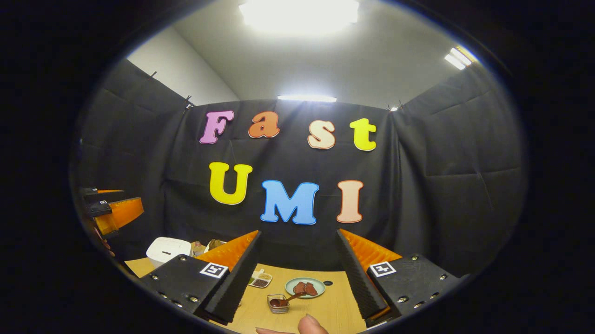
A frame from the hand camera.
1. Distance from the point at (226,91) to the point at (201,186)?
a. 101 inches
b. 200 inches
a
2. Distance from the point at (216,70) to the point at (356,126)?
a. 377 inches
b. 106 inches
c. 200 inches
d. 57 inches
b
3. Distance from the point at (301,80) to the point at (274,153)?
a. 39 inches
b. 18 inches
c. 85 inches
c
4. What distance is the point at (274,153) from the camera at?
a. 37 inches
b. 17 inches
a
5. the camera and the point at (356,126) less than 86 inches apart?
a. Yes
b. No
a
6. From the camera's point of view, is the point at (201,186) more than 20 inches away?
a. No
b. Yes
b
